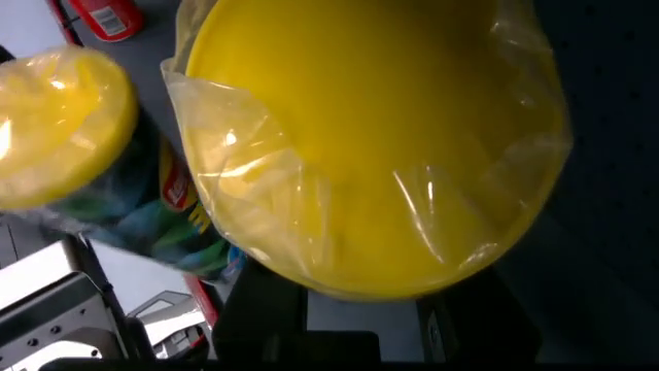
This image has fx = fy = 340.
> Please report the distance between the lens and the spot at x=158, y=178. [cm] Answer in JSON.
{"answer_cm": 14.9}
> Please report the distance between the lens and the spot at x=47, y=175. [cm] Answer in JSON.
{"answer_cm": 11.0}
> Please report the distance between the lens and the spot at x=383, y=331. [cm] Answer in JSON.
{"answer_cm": 27.8}
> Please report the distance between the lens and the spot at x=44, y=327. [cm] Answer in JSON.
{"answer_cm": 41.8}
